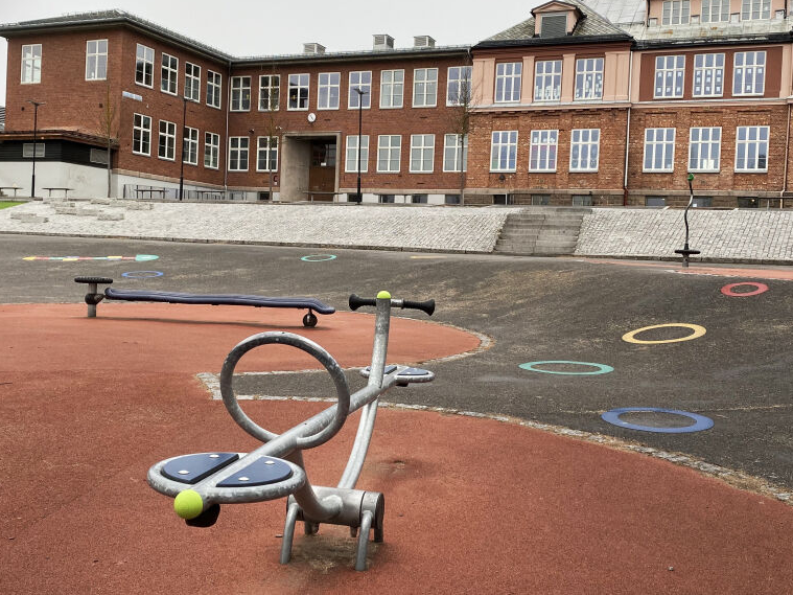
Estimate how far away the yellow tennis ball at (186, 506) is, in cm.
208.8
